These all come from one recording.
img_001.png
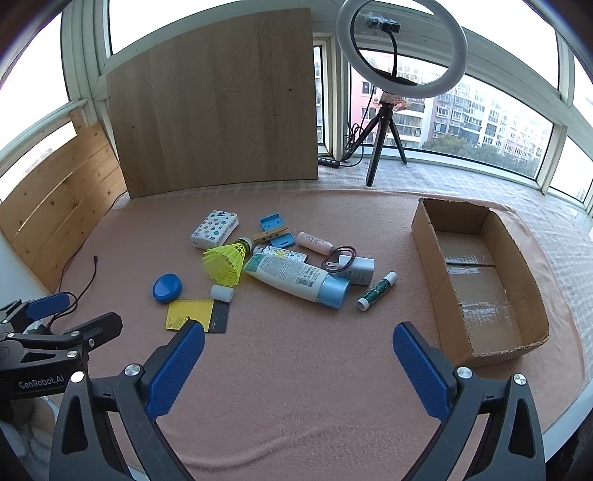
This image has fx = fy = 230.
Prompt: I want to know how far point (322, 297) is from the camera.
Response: About 0.267 metres.

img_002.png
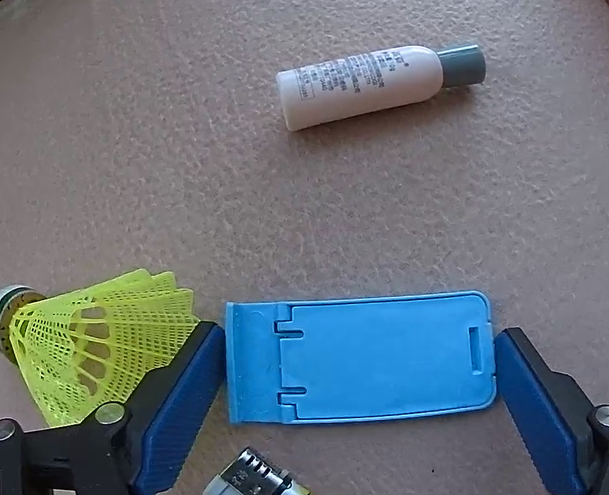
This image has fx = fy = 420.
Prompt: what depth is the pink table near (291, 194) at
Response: About 0.133 metres.

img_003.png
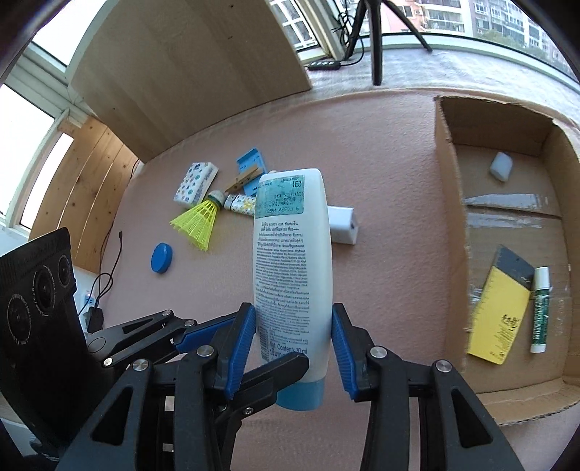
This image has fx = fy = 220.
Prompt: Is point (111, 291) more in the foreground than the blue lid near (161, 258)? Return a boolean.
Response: False

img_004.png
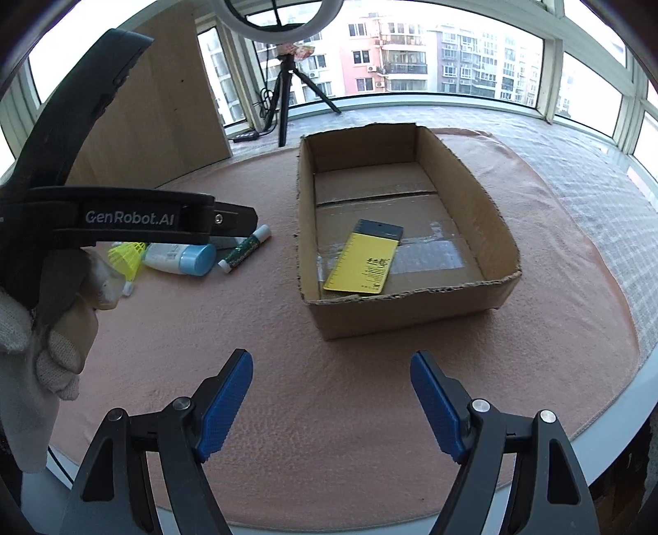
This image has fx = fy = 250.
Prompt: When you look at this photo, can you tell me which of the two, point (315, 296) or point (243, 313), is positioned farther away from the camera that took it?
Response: Point (243, 313).

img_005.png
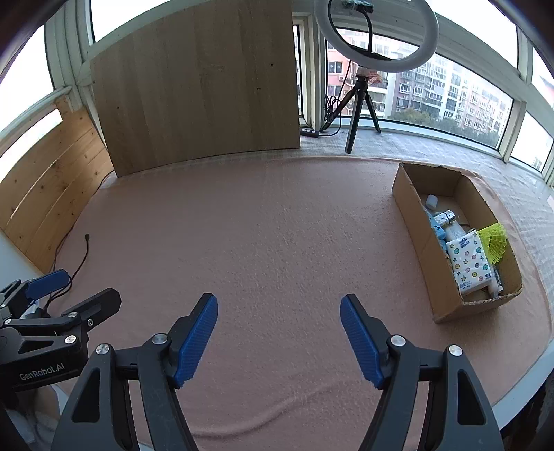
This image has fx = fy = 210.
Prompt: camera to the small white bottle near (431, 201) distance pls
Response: About 0.308 metres.

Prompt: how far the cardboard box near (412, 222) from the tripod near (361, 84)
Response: About 0.349 metres.

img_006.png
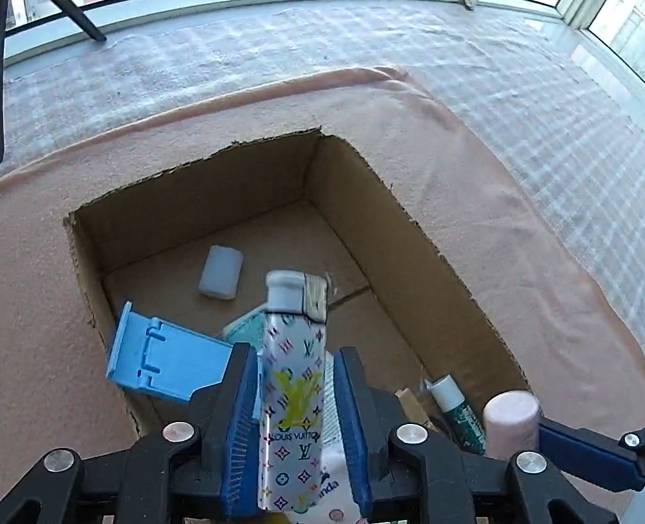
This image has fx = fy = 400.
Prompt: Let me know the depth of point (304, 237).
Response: About 0.267 metres.

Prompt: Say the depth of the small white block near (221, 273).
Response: About 0.225 metres.

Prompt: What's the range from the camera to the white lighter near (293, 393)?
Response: About 0.116 metres.

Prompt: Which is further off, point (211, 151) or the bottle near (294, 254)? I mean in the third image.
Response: Point (211, 151).

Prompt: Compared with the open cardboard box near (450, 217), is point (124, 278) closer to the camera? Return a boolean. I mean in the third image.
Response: False

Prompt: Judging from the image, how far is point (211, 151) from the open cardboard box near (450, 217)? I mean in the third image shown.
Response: About 0.387 metres.

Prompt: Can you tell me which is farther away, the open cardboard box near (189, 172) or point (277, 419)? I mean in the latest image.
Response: The open cardboard box near (189, 172).

